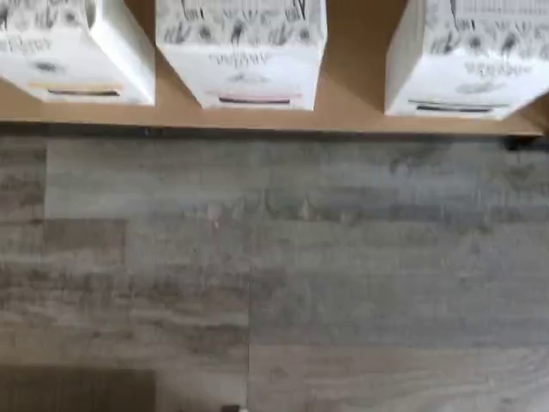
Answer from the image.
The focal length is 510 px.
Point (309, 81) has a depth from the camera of 44.9 centimeters.
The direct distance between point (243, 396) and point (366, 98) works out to 36.4 centimeters.
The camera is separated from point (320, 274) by 60.8 centimeters.
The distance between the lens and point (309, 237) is 61.2 centimeters.
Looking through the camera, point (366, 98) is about 55.1 centimeters away.
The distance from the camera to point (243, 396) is 60.2 centimeters.
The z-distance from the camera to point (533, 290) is 60.3 centimeters.
